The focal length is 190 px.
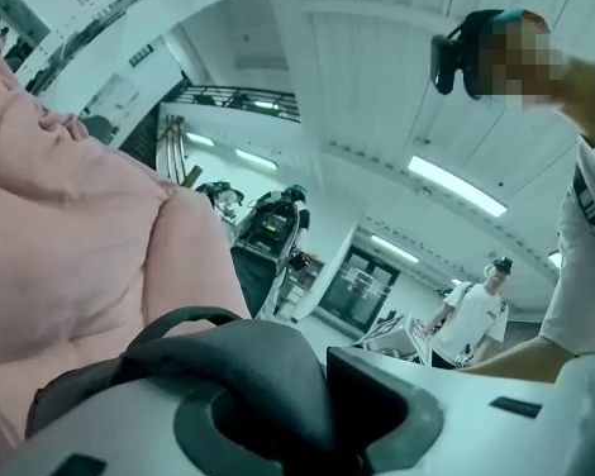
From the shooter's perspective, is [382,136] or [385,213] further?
[385,213]

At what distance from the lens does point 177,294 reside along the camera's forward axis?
262mm

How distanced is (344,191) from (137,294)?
13.625ft

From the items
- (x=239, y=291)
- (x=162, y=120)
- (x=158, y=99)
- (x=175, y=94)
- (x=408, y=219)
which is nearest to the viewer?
(x=239, y=291)

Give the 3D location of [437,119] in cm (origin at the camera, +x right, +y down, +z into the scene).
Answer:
(143.6, -126.8, 157.2)

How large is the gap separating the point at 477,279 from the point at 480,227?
2.36 metres

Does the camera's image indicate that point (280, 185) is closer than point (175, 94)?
Yes

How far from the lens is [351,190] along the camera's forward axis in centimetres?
388.1

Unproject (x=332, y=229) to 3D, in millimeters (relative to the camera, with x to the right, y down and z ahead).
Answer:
(699, -170, 3820)

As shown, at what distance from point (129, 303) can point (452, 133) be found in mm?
2612

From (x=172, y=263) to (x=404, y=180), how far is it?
3013mm

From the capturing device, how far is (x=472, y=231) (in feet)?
8.13

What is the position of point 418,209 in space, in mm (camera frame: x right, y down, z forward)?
(2128, -533, 3049)

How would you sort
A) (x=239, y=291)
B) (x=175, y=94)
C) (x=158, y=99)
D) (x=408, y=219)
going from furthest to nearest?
(x=175, y=94) → (x=408, y=219) → (x=158, y=99) → (x=239, y=291)

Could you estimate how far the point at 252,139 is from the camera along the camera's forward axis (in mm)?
4173

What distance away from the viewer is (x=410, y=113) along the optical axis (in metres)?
1.72

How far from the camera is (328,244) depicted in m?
3.74

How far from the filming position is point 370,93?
180.3 cm

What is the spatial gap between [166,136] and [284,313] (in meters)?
4.83

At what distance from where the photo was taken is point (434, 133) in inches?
68.12

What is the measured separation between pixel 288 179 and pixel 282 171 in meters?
0.24

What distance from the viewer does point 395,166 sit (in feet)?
8.41

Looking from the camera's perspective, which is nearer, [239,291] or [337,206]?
[239,291]
